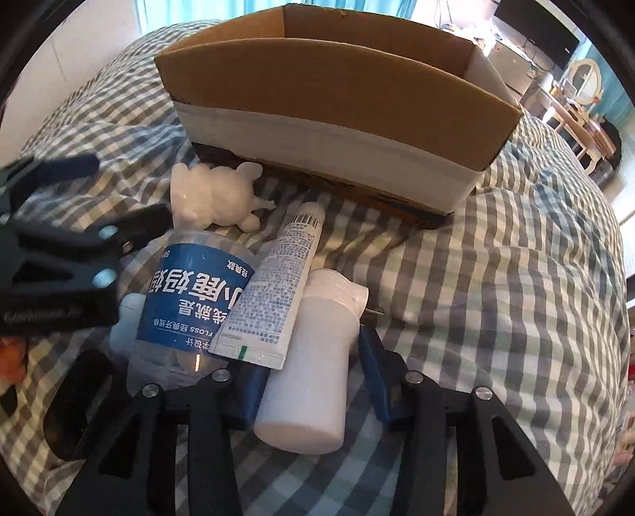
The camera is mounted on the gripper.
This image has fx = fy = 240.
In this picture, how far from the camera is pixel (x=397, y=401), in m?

It's roughly 0.067 m from the lens.

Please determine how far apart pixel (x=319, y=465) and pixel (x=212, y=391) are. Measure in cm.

I get 5.3 cm.

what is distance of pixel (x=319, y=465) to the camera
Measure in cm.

Roughly 7.4 cm from the viewpoint.

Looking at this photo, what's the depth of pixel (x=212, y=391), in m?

The depth is 0.066 m.

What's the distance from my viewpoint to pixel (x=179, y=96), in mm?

About 112 mm.

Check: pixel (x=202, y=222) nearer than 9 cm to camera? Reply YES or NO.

NO

